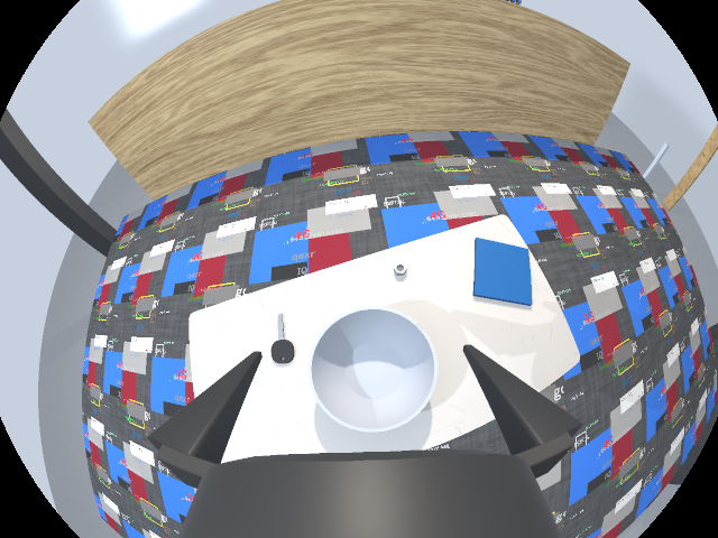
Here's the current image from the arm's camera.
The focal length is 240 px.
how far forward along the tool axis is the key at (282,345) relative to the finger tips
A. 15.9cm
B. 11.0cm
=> B
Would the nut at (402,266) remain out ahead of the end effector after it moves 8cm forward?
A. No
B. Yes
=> B
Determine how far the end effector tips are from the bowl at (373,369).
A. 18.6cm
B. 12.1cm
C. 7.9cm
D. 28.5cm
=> B
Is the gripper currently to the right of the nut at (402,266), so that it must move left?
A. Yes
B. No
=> B
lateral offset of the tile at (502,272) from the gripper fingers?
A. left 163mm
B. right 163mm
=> B
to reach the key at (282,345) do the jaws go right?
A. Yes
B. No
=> B
